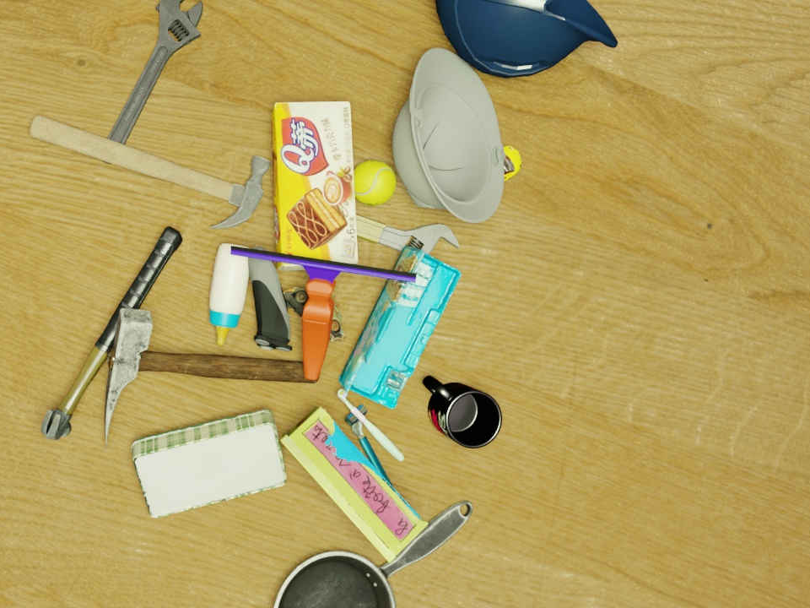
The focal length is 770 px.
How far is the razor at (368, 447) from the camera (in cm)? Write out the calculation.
Edges: (363, 405), (392, 488)
Physical span parallel to the image plane ≈ 13.1 cm
Apparent span = √((392 − 363)² + (488 − 405)²) = 88 px
Distance = focal length × physical span / apparent span = 770 × 13.1 / 88 = 114.6 cm
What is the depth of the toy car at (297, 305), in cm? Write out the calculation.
Edges: (284, 290), (343, 336)
Physical span parallel to the image plane ≈ 10.9 cm
Apparent span = √((343 − 284)² + (336 − 290)²) = 75 px
Distance = focal length × physical span / apparent span = 770 × 10.9 / 75 = 111.9 cm
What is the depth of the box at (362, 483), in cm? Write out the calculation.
Edges: (300, 423), (408, 544)
Physical span parallel to the image plane ≈ 22.8 cm
Apparent span = √((408 − 300)² + (544 − 423)²) = 162 px
Distance = focal length × physical span / apparent span = 770 × 22.8 / 162 = 108.4 cm
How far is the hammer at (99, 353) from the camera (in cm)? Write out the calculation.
Edges: (173, 227), (48, 438)
Physical span parallel to the image plane ≈ 33.8 cm
Apparent span = √((173 − 48)² + (438 − 227)²) = 245 px
Distance = focal length × physical span / apparent span = 770 × 33.8 / 245 = 106.2 cm
